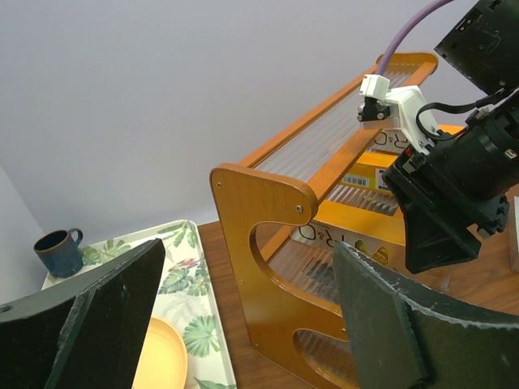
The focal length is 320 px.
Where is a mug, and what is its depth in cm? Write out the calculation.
Location: (57, 249)
Endpoints: (58, 230), (58, 276)
Span in pixels = 276 - 230 = 46 px
Physical span ~ 9.1 cm
Depth = focal length * physical span / span in pixels = 320 * 9.1 / 46 = 63.3 cm
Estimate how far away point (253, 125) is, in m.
0.68
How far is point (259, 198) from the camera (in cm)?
27.2
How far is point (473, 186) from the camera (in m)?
0.24
